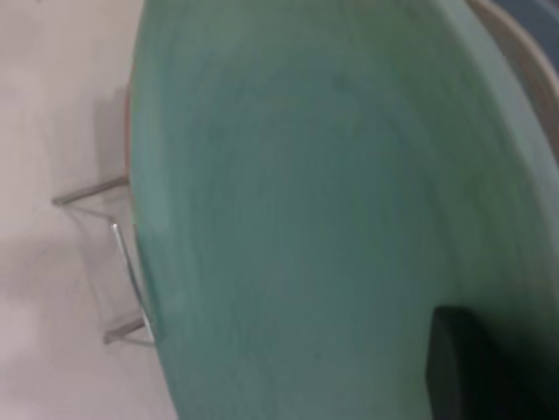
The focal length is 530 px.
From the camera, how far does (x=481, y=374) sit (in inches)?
3.72

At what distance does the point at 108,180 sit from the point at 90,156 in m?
0.018

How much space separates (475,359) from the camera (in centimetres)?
9.9

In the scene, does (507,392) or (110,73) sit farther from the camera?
(110,73)

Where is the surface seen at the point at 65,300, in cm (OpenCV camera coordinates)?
(-12.2, 5.0, 31.3)

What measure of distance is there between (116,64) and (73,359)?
0.592 feet

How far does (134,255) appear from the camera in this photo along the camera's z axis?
0.333 meters

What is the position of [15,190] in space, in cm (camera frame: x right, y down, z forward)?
(-14.6, -1.4, 30.3)

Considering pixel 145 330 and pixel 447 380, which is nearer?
pixel 447 380

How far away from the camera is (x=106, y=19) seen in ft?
1.090

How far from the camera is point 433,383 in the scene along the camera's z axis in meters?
0.121

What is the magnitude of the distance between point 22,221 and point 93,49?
112mm

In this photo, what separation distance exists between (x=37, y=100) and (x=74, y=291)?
0.114 metres

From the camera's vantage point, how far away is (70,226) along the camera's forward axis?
0.316 meters

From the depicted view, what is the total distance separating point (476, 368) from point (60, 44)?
304 millimetres

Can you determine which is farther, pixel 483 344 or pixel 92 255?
pixel 92 255

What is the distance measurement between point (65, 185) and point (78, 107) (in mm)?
48

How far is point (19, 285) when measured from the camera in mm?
302

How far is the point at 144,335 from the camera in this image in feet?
1.097

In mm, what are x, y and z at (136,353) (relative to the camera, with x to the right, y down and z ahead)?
(-86, 86, 332)

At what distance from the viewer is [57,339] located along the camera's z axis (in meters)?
0.310
